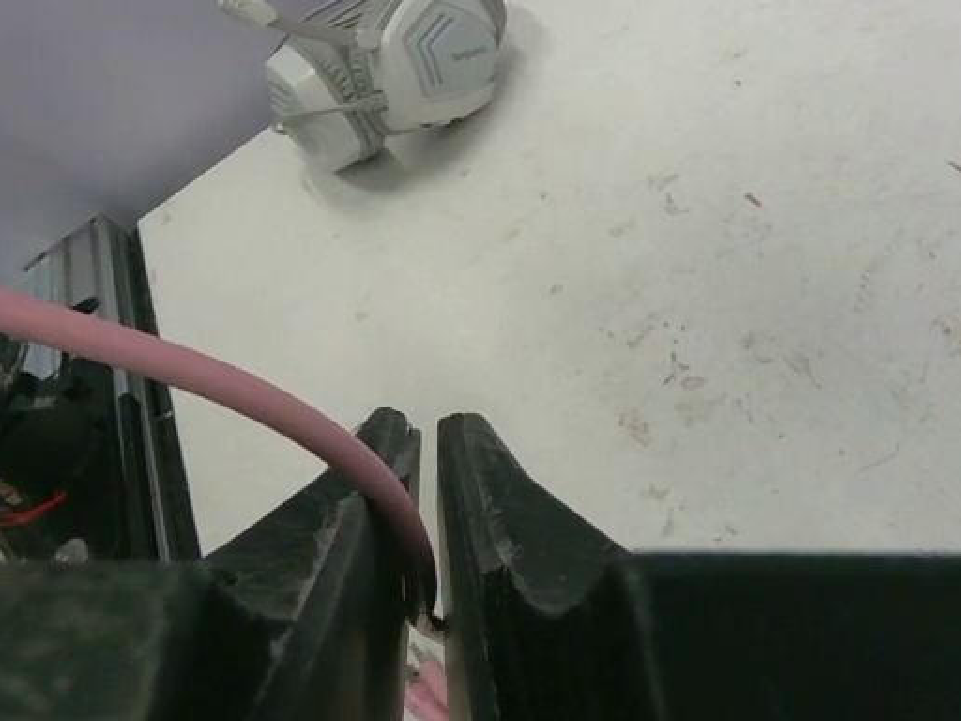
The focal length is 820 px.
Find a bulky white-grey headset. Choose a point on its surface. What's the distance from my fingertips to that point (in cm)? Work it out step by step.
Where the fingertips would meet: pixel (426, 429), depth ≈ 14.9 cm
Bulky white-grey headset: pixel (380, 66), depth ≈ 50.5 cm
Ahead = object depth − fingertip depth = 50.5 − 14.9 = 35.6 cm
Right of the fingertips ≈ -3.6 cm
Down from the fingertips ≈ -18.1 cm
Distance = √(ahead² + right² + down²) = √(35.6² + (-3.6)² + (-18.1)²) = 40.1 cm
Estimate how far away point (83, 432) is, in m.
0.511
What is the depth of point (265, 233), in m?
0.607
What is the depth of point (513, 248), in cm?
47.4
